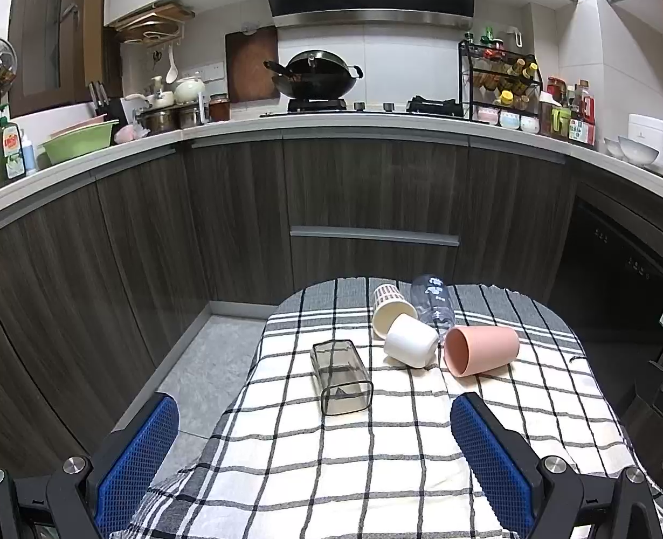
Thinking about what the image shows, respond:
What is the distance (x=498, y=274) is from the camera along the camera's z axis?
3.546 feet

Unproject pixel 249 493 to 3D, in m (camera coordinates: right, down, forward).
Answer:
(-0.082, 0.228, 0.275)

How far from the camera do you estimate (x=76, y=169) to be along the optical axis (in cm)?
57.9

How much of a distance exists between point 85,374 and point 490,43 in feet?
6.101

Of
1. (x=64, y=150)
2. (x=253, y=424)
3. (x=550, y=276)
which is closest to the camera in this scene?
(x=253, y=424)

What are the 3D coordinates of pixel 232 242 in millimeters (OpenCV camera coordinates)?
(-367, -106, 1200)

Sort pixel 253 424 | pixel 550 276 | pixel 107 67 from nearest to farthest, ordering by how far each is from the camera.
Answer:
pixel 253 424 → pixel 550 276 → pixel 107 67

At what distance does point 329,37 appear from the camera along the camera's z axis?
1268 mm

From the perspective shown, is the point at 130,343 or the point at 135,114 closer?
the point at 130,343

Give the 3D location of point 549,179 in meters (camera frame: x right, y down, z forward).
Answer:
(0.717, -0.313, 0.893)

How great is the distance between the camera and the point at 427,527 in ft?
0.801

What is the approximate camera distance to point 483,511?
251 millimetres

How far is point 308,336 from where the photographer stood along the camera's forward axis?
1.756 ft

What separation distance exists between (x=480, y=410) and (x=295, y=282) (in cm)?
116.0

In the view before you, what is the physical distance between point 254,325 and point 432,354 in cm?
99.9

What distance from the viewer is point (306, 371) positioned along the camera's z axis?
0.460 metres

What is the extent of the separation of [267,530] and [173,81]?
1.753 meters

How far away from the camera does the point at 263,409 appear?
1.289 ft

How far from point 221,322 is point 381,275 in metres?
0.701

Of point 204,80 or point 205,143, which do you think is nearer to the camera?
point 205,143

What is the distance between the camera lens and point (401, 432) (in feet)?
1.187

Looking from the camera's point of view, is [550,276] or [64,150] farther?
[550,276]

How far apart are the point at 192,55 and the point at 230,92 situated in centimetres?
31.7
